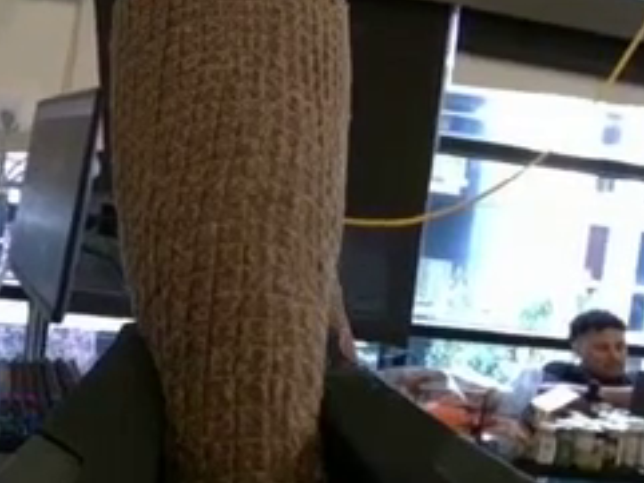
Q1. Does the camera see the spot at pixel 501,262 from a shorter distance than the bandage strip at pixel 236,305?
A1. No.

Q2. How far into the scene is the spot at pixel 535,438, counting from the camera? Roughly is fine.
A2. Depth: 250 cm.

Q3. Give the depth of the spot at pixel 431,404 relative to the camera. Roughly is fine.
A3. About 252 cm from the camera.

